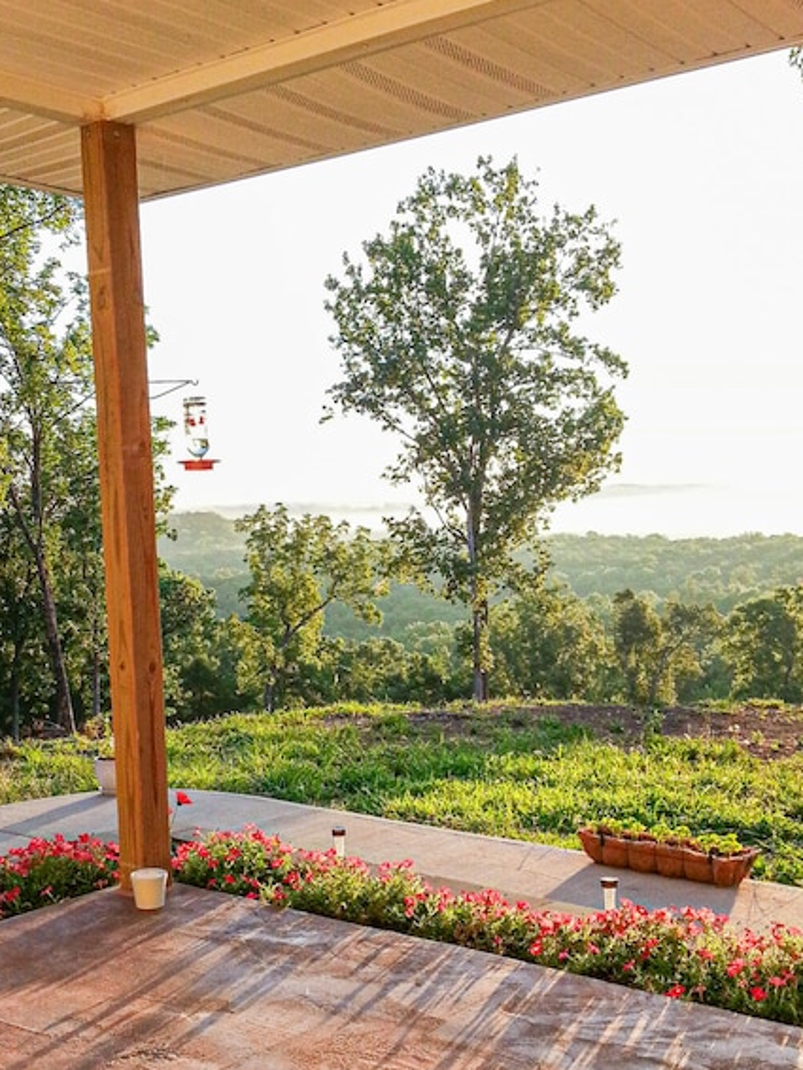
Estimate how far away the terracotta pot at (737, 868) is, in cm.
540.2
